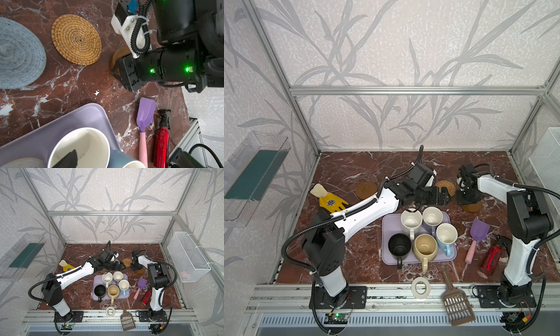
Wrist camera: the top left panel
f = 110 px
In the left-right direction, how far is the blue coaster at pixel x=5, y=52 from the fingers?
Left: 19.7 centimetres.
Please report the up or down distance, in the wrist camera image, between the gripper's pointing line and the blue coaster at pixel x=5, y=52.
Up: 6.9 centimetres.
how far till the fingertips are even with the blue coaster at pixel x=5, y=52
13.0 centimetres.
